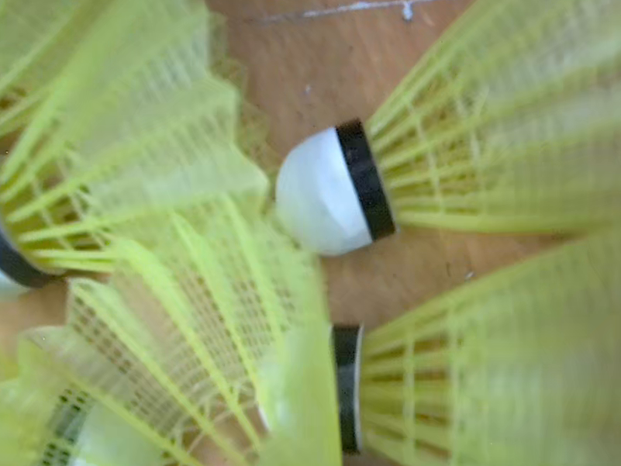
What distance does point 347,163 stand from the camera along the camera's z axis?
0.117 metres

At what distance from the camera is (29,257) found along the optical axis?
111mm

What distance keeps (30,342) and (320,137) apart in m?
0.077

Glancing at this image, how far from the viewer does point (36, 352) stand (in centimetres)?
11.0

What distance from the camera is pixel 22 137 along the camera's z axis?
0.381ft

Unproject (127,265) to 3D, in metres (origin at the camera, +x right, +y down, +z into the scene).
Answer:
(-0.041, 0.007, 0.115)

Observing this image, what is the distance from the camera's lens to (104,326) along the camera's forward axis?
11.4 centimetres

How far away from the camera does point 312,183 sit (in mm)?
117

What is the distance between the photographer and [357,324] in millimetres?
126

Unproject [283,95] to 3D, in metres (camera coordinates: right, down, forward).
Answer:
(-0.007, -0.033, 0.143)

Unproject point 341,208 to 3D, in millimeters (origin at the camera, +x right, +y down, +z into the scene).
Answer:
(7, -4, 117)

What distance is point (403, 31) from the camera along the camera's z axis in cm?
15.1

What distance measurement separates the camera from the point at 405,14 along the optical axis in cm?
15.3
